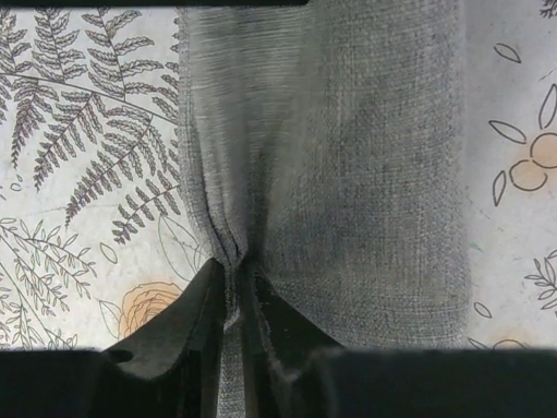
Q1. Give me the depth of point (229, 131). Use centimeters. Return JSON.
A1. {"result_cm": 13.4}

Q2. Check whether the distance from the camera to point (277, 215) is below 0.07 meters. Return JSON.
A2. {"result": false}

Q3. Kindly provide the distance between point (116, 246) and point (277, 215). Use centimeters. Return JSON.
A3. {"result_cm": 6.7}

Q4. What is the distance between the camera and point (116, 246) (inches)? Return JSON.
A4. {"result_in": 6.6}

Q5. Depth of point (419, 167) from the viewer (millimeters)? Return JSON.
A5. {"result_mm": 128}

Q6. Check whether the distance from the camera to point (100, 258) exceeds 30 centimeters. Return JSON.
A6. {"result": false}

